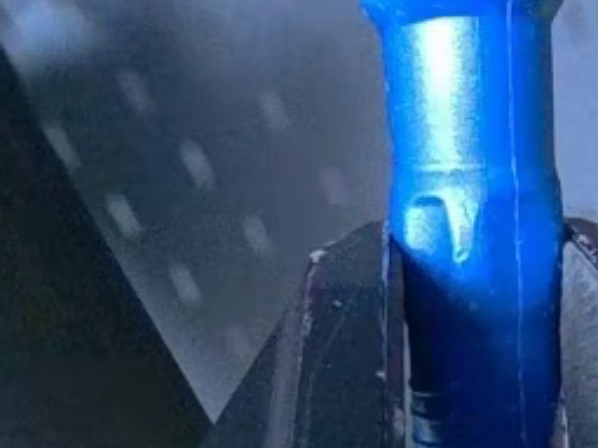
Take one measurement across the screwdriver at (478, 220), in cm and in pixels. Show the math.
Actual size ≈ 1.8 cm
Edges: (390, 222), (562, 220)
Size in the image = sqrt((562 - 390)^2 + (222 - 220)^2) = 172 px
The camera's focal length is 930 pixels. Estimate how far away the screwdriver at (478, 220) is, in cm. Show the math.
Depth = focal length * actual size / size in the image = 930 * 1.8 / 172 = 9.7 cm
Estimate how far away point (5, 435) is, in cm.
16.6
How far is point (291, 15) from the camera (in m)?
0.224
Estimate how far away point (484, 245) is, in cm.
9.3
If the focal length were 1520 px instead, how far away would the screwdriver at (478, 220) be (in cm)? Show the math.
Depth = focal length * actual size / size in the image = 1520 * 1.8 / 172 = 15.9 cm
